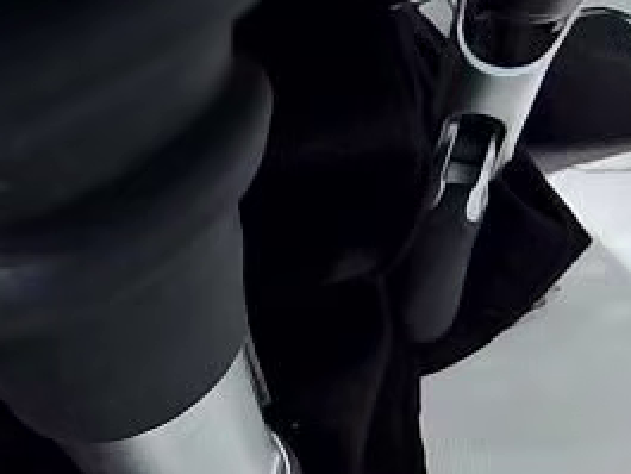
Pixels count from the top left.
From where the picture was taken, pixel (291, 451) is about 82 mm away.
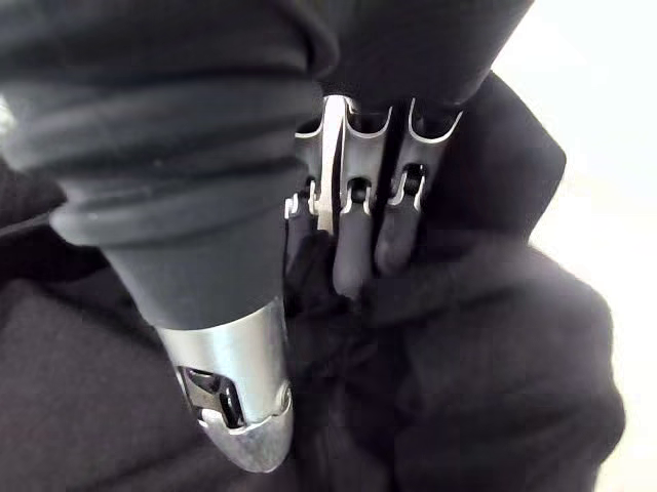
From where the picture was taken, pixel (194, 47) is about 38 mm away.
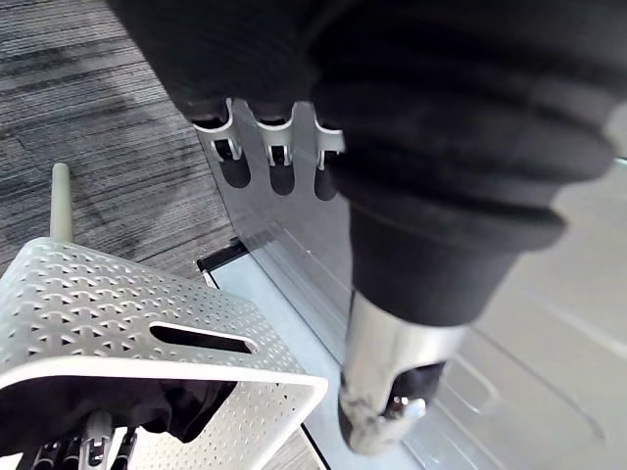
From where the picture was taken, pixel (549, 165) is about 48 mm away.
